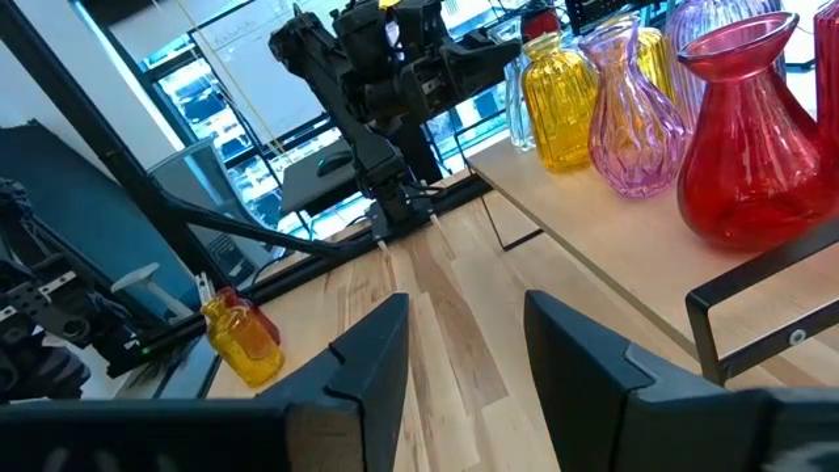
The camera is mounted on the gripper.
the depth move for the yellow vase at pixel column 557, row 78 to reach the red vase at pixel column 758, row 176, relative to the camera, is closer
To sit at the horizontal centre of the frame, the smaller pink vase at pixel column 639, row 137 should move left.
The vertical direction in the image that takes the gripper toward the smaller pink vase at pixel column 639, row 137 is up.
In this shot, the vertical image direction of the yellow vase at pixel column 557, row 78 with respect to the red vase at pixel column 758, row 176 is up.
